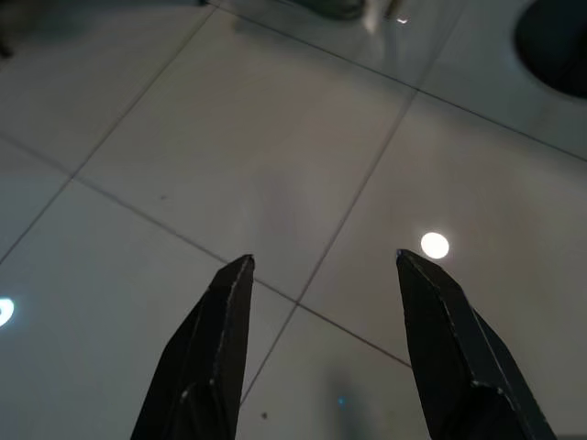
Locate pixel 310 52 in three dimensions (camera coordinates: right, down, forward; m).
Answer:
(0.025, -0.409, 0.925)

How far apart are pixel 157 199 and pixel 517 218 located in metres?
0.78

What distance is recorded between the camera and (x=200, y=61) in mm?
939

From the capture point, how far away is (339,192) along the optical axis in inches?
32.57

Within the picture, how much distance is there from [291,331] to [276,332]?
0.03 metres

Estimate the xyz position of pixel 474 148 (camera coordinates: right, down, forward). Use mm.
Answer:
(387, -159, 846)

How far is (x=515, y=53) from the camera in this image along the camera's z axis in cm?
91.2

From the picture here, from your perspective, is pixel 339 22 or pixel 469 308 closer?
pixel 469 308

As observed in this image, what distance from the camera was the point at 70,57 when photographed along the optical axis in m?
0.97

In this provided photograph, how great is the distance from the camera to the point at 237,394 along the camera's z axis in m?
0.08

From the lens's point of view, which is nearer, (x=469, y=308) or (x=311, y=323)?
(x=469, y=308)

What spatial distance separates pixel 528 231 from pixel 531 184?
105mm

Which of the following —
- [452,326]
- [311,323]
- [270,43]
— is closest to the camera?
[452,326]

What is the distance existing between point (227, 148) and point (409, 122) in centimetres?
41.7

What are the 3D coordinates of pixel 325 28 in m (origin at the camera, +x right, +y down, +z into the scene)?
(0.062, -0.477, 0.943)

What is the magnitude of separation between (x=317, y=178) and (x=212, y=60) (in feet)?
1.35

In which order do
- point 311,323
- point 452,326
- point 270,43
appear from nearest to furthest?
point 452,326 < point 311,323 < point 270,43

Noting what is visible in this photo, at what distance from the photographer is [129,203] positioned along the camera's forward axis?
848 millimetres

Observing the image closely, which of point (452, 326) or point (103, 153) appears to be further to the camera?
point (103, 153)

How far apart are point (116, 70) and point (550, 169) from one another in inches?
41.25

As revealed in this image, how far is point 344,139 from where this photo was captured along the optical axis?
85.4 centimetres

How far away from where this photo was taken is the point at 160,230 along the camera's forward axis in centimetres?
82.9

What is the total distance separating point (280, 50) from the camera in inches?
36.68
